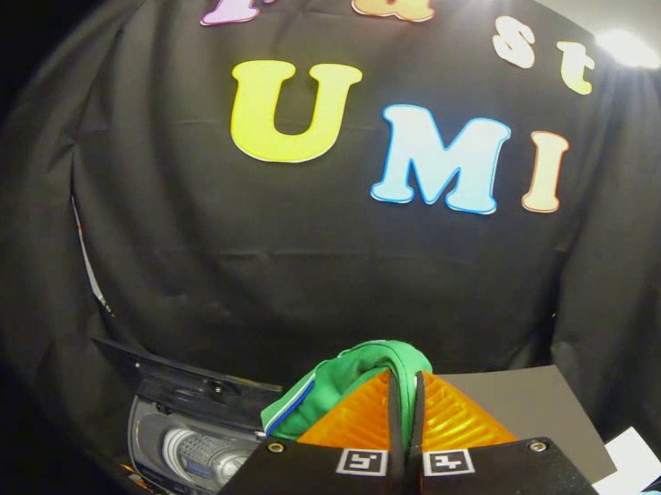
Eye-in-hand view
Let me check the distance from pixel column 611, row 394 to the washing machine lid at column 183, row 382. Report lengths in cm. around 124.6 cm
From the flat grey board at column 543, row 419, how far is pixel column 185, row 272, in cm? around 91.7 cm
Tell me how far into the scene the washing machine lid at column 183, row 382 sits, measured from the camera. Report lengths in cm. around 36.5 cm
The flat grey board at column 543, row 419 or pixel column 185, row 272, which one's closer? the flat grey board at column 543, row 419
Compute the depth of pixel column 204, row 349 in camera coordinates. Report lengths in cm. around 91.8 cm
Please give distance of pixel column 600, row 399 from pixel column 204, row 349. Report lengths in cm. around 144.4 cm
